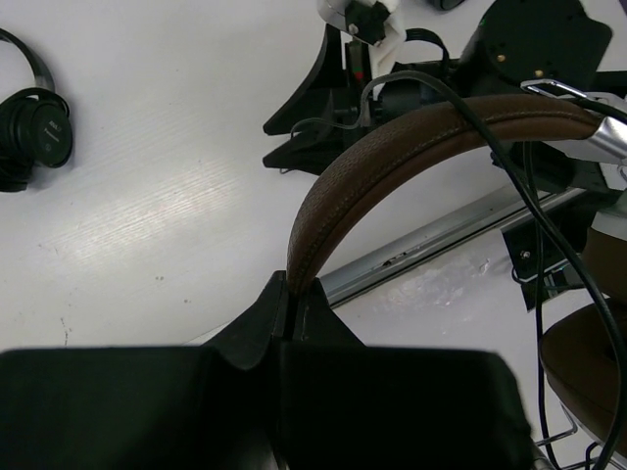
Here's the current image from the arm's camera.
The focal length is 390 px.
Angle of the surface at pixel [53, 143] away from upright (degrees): 11
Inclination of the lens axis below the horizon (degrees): 80
